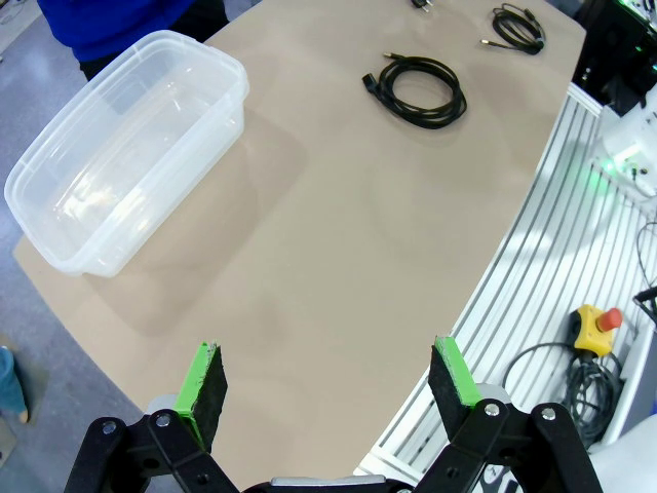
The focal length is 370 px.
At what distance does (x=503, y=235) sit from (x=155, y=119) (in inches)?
21.46

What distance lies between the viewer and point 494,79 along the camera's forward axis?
22.63 inches

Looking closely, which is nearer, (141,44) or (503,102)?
(141,44)

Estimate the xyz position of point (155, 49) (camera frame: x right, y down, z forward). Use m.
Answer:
(-0.252, -0.298, 0.447)

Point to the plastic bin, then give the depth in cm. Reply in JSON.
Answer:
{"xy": [124, 176], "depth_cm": 48.0}

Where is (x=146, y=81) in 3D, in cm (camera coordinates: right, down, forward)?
(-27.9, -26.5, 48.4)

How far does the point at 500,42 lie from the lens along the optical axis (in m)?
0.611

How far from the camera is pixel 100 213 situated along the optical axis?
46.3 cm

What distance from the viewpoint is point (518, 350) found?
0.583 metres

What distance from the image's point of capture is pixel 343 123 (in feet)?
1.725

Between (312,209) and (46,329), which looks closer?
(312,209)

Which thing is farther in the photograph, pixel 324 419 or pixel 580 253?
pixel 580 253

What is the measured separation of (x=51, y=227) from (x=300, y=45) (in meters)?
0.493

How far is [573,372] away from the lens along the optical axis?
0.566 meters

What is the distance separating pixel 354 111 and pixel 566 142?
55.1 centimetres

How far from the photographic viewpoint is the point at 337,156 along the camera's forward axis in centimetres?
50.8

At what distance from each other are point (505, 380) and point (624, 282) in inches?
15.02

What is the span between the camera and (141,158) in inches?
19.29

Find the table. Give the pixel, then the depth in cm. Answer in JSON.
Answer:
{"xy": [339, 267], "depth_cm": 46.2}
